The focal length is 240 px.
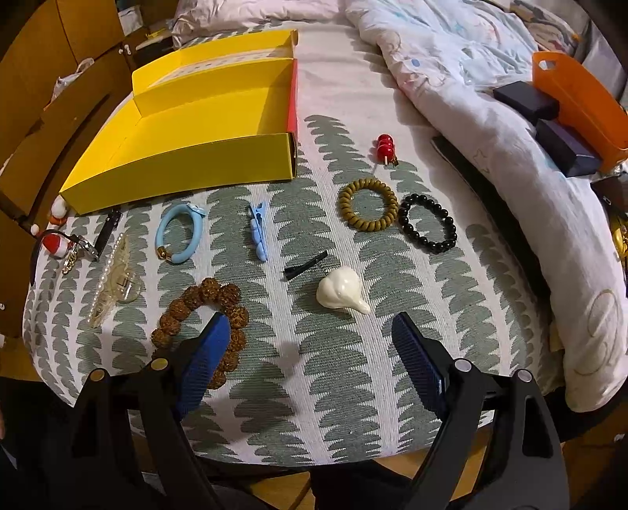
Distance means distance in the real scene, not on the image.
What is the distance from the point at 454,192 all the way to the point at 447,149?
0.283 feet

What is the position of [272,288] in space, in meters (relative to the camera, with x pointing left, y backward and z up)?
(0.032, -0.199, -0.030)

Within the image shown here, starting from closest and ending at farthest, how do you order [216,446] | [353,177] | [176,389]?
1. [176,389]
2. [216,446]
3. [353,177]

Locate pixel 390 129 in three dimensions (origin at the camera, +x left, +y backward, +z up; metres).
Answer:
(-0.111, -0.294, 0.170)

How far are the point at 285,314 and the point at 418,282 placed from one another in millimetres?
117

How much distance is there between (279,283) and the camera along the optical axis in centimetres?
20.1

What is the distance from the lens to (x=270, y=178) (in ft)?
0.741

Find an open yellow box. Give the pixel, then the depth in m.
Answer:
(188, 156), 0.193 m

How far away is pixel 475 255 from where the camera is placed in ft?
0.691

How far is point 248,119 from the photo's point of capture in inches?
11.40

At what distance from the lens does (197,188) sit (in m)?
0.230

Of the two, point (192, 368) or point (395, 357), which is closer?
point (192, 368)

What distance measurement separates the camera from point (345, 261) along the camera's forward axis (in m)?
0.206

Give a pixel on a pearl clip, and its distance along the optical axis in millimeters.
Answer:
[107,281], 179 millimeters

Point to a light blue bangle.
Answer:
(179,235)

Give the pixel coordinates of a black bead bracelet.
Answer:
(427, 227)

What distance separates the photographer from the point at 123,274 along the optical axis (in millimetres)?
187

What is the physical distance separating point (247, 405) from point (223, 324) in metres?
0.105

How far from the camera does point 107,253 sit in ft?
0.732

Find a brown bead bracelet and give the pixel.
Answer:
[207,314]

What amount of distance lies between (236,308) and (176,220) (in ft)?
0.414

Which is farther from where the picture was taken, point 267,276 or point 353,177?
point 353,177

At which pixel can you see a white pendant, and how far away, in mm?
[341, 294], 169 mm
